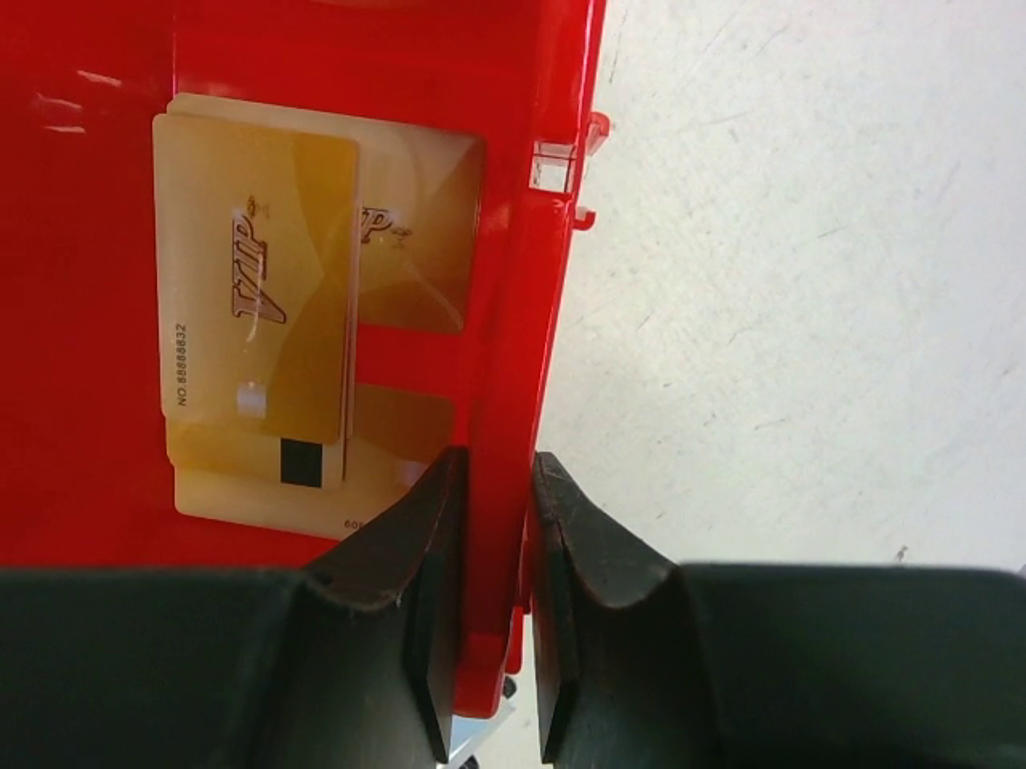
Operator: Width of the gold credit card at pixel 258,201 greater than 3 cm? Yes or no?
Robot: yes
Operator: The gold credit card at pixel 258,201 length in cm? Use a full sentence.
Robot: A ruler laid along the gold credit card at pixel 258,201 would read about 8 cm.
